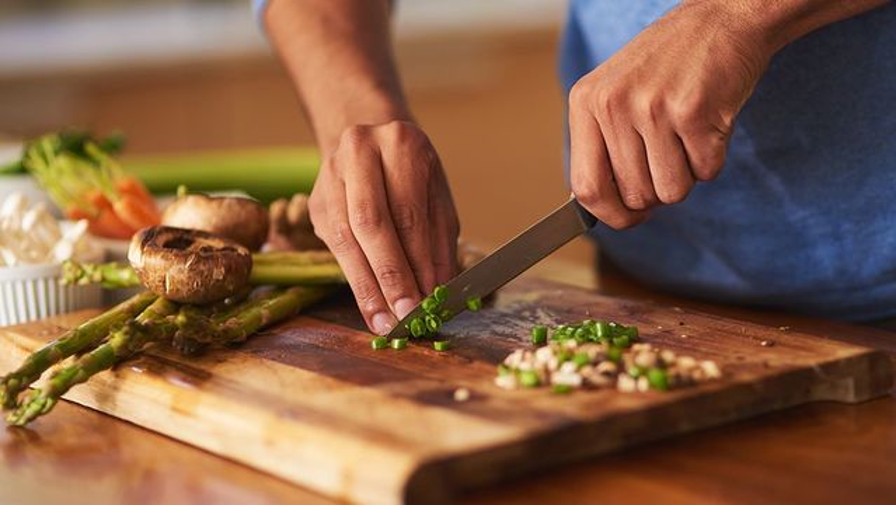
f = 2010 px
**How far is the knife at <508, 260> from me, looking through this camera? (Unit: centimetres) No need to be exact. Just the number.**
94

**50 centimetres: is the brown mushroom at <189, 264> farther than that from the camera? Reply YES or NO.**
YES

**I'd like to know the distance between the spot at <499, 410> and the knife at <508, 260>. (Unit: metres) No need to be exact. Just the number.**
0.16

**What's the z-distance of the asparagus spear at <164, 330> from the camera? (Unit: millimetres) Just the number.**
905

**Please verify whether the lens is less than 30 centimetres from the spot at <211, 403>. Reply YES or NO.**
NO

